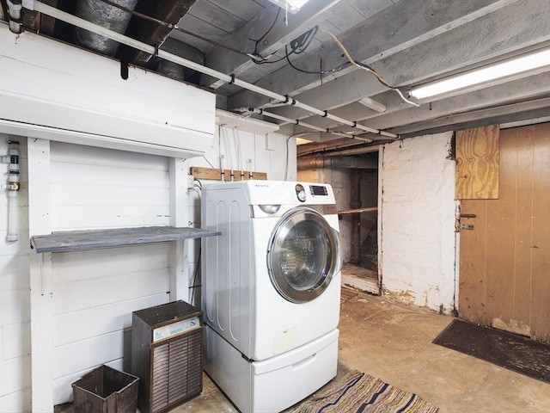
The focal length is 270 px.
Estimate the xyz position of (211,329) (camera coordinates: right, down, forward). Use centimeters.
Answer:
(-47, 92, 204)

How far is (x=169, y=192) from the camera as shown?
7.17 feet

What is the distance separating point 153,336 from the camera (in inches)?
64.5

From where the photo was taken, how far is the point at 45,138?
60.1 inches

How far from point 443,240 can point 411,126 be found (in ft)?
4.43

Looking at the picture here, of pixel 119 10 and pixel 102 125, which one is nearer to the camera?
pixel 119 10

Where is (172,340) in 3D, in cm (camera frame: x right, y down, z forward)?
(-64, 84, 171)

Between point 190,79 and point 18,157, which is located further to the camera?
point 190,79

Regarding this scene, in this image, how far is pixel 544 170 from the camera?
2.52 m

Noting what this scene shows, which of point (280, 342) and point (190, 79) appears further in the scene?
point (190, 79)

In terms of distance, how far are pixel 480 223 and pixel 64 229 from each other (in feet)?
12.1

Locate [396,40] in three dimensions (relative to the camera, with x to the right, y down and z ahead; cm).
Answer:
(63, -86, 141)

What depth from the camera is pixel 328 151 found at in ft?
14.1

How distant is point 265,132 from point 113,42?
159cm

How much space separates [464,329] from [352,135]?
2.38m

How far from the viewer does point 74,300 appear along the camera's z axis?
70.9 inches

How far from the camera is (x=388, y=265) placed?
3607 millimetres

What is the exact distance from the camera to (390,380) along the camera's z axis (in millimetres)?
2033

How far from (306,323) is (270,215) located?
77cm

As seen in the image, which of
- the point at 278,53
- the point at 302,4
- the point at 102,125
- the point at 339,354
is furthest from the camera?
the point at 339,354

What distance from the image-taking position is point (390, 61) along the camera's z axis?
5.90ft

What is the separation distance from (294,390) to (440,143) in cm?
294

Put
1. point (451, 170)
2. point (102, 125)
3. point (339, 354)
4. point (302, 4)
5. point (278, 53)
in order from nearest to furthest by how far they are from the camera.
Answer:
point (302, 4) < point (102, 125) < point (278, 53) < point (339, 354) < point (451, 170)
